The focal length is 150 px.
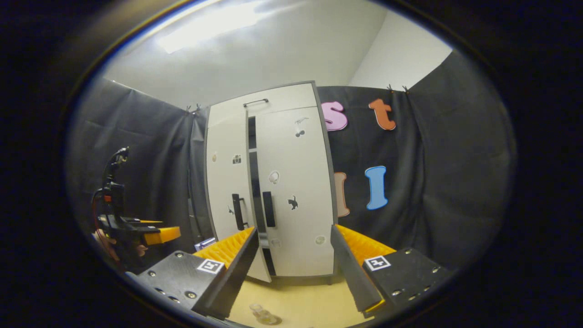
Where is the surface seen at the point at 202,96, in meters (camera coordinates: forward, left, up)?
(1.976, 1.628, 1.471)

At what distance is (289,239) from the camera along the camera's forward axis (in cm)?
47.2

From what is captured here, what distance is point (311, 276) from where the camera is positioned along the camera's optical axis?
1.439 ft

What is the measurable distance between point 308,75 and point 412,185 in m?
2.641

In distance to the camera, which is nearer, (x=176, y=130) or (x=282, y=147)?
(x=282, y=147)

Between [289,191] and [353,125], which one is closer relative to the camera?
[289,191]

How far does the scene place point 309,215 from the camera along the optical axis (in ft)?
1.559

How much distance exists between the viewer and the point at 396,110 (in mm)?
847

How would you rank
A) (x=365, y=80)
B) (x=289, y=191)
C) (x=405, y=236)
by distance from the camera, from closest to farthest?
(x=289, y=191) → (x=405, y=236) → (x=365, y=80)

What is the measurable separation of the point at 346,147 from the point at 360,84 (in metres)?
2.079

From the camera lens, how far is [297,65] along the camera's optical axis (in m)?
1.924

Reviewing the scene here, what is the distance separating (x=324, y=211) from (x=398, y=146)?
803 millimetres

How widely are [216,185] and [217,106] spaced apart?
43.5 cm

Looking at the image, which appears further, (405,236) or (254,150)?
(405,236)

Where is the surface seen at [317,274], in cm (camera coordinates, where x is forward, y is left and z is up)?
(43.6, -10.5, -49.9)

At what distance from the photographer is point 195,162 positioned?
886 mm

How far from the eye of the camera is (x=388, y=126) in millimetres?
846

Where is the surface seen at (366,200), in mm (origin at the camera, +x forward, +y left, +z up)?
(815, -470, -233)

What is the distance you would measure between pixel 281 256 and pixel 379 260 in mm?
529

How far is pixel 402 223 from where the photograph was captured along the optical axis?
2.426 feet

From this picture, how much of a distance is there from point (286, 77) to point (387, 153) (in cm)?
234.4

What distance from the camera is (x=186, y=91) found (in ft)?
5.450

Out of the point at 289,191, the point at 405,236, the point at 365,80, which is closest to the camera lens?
the point at 289,191
